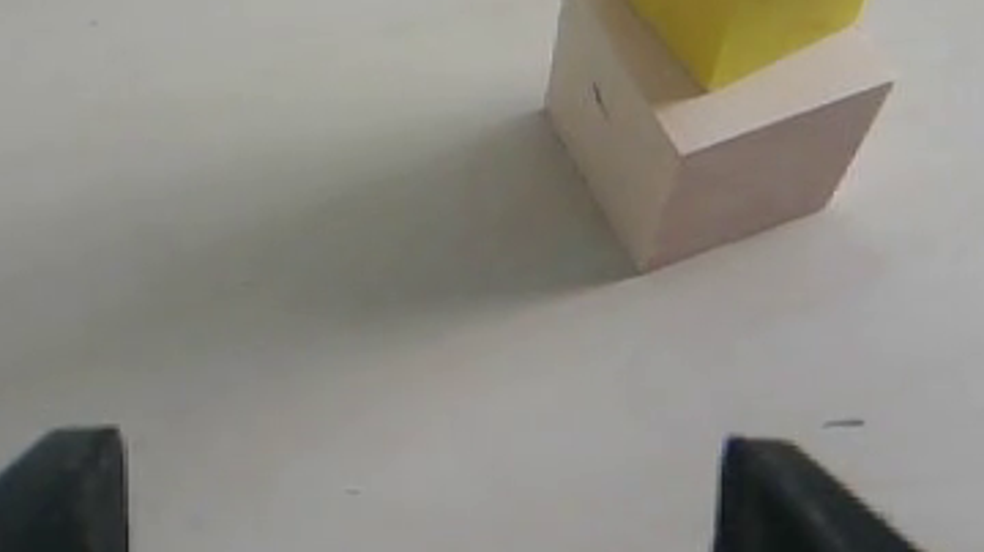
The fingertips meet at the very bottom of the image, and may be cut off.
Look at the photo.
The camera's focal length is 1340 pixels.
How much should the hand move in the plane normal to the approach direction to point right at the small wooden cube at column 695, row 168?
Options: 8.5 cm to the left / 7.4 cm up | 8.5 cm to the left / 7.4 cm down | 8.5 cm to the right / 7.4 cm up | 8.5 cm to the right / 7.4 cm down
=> 8.5 cm to the right / 7.4 cm down
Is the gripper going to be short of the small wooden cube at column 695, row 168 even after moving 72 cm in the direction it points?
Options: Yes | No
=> No
